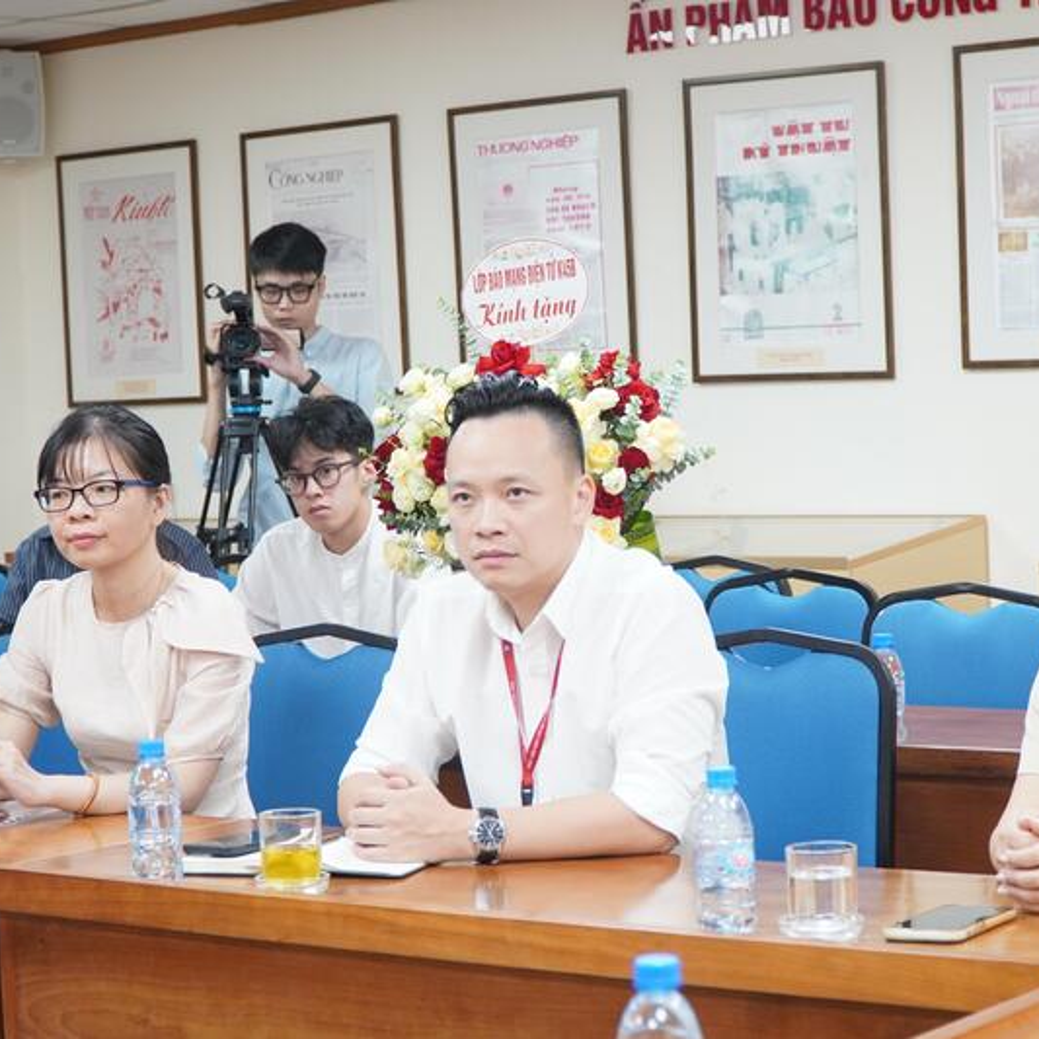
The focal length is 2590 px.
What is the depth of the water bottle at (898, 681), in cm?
380.4
